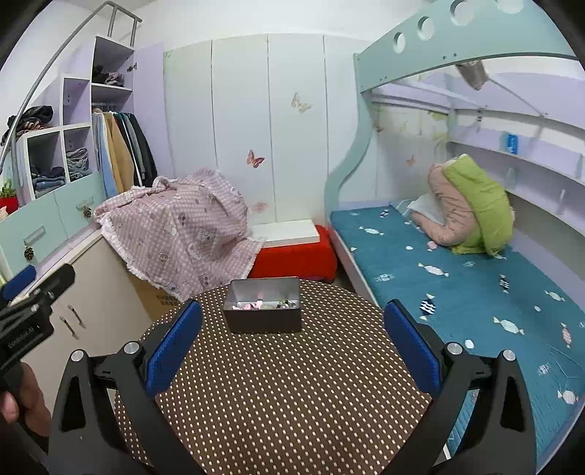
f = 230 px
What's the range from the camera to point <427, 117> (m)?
1.41 m or so.

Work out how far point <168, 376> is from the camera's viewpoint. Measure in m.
0.07 m.

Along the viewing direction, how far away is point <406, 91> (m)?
Somewhere near 1.28 m.

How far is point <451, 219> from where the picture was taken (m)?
The camera is 1.05 m from point <451, 219>.

